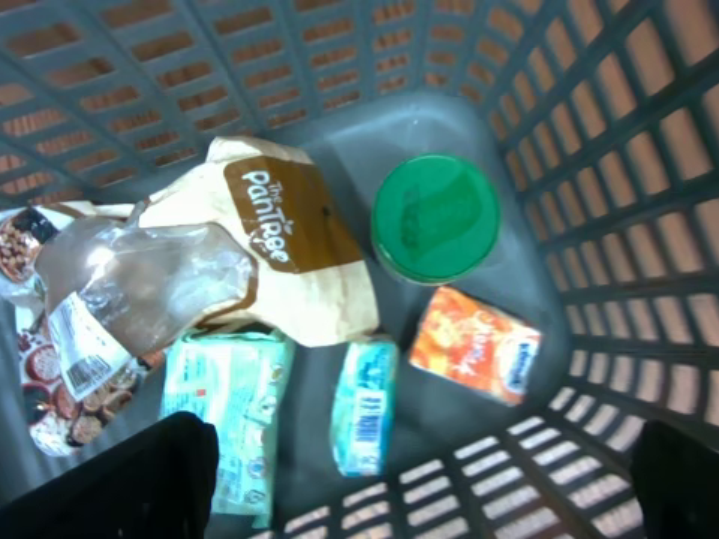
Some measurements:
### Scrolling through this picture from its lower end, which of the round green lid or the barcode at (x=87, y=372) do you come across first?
the barcode

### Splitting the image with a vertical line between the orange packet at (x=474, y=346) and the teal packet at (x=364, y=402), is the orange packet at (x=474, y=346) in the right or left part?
right

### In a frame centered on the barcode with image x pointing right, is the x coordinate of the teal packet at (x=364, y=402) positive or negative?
positive

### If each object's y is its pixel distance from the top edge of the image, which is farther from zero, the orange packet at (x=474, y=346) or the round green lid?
the orange packet

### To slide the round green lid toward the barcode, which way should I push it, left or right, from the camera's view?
left

